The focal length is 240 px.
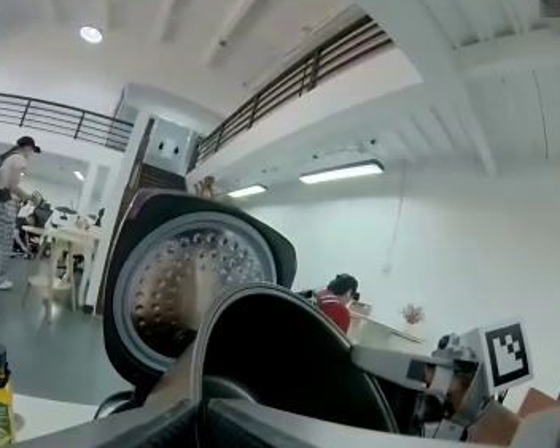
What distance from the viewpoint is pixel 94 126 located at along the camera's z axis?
432.5 centimetres

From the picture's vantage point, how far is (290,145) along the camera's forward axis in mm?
2949

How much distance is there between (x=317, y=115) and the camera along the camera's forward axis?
2.384 m

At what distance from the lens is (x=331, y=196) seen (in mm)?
3654

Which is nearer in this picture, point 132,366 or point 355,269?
point 132,366

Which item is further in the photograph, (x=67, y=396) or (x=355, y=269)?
(x=355, y=269)

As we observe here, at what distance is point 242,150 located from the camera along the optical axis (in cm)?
352.7

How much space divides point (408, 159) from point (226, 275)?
3.194 m

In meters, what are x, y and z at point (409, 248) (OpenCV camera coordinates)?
(1.386, 0.209, 2.603)

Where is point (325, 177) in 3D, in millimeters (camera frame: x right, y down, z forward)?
(569, -586, 3191)

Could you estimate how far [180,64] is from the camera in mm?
5280

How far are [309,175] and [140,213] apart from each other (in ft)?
10.400

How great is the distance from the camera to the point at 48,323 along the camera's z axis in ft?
3.943

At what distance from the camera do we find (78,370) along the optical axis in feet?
3.007

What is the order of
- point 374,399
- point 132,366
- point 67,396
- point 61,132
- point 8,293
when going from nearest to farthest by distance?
point 374,399
point 132,366
point 67,396
point 8,293
point 61,132

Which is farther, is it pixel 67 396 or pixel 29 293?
pixel 29 293

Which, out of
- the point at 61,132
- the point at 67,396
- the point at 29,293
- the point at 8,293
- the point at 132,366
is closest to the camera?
the point at 132,366

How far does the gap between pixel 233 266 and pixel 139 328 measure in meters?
0.148

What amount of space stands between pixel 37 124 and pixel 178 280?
250.13 inches

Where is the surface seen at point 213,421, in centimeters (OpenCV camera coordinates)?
(-2.2, 8.2, 7.6)

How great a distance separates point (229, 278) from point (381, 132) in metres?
2.766

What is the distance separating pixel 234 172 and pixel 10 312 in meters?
3.732

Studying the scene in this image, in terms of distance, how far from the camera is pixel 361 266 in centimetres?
293.8
